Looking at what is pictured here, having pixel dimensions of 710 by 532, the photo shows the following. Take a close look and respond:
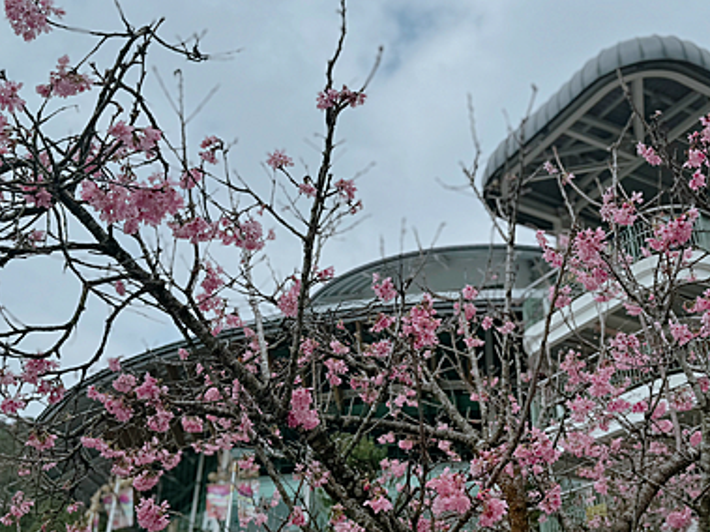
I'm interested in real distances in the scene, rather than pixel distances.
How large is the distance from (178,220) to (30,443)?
57.9 inches

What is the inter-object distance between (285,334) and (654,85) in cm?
1110

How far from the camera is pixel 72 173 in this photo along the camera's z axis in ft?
11.0

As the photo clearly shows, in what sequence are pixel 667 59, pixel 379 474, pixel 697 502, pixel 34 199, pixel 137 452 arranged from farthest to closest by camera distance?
pixel 667 59, pixel 379 474, pixel 137 452, pixel 697 502, pixel 34 199

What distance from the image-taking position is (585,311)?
1340 centimetres

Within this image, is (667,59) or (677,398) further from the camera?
(667,59)

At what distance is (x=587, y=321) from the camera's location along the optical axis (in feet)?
42.9

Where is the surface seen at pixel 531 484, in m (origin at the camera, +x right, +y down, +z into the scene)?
(1.10, 1.36, 4.64)

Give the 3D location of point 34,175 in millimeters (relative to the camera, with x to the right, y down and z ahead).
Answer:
(-1356, -384, 3277)

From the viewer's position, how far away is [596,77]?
12.6 metres

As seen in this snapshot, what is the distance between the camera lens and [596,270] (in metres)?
5.58

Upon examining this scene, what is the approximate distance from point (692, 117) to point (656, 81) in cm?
145

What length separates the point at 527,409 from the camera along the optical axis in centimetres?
285

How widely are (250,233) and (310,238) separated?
0.81 m

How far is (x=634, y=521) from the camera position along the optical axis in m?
3.81

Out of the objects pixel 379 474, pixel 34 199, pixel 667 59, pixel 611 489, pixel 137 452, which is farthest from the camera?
pixel 667 59

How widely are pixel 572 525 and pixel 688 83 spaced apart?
1043 cm

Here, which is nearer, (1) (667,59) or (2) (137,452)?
(2) (137,452)

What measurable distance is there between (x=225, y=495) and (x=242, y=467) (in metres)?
11.3

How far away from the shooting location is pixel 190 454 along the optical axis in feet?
63.7

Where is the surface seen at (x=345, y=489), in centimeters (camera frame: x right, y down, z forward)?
(-4, 107, 360)

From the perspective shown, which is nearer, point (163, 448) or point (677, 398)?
point (163, 448)

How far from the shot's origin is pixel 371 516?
3502 millimetres
